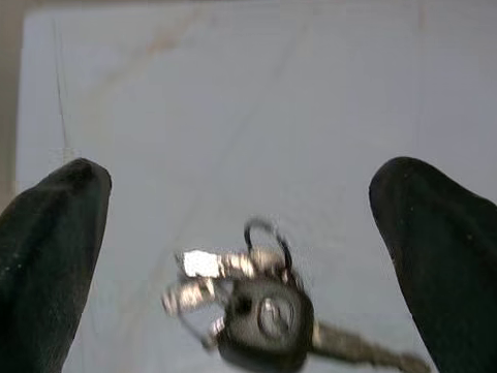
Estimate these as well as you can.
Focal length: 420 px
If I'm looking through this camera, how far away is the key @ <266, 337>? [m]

0.152

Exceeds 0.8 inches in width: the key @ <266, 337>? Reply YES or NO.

YES

